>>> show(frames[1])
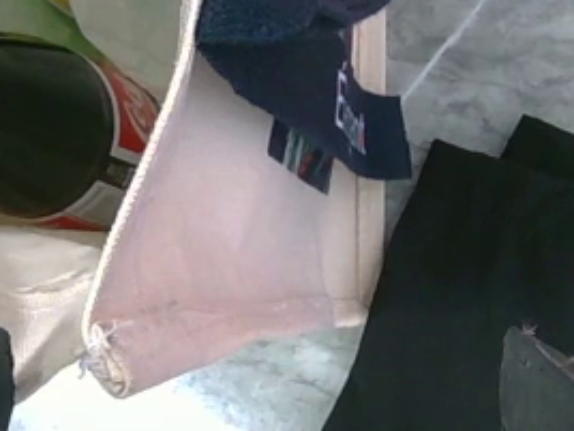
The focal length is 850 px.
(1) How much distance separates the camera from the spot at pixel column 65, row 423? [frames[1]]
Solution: 40.0 cm
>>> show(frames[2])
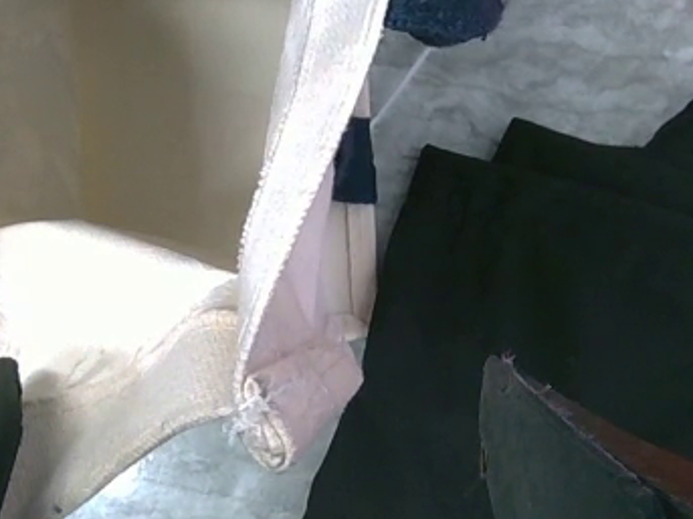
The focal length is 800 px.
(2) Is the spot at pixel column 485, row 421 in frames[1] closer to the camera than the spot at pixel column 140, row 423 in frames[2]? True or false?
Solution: false
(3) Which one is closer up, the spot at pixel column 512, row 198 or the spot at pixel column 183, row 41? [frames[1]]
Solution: the spot at pixel column 183, row 41
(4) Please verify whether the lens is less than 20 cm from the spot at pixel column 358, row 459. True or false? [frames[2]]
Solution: false
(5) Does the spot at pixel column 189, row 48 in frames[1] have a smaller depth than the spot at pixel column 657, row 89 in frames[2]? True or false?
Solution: true
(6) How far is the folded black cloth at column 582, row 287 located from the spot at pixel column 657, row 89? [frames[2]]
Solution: 10.2 cm
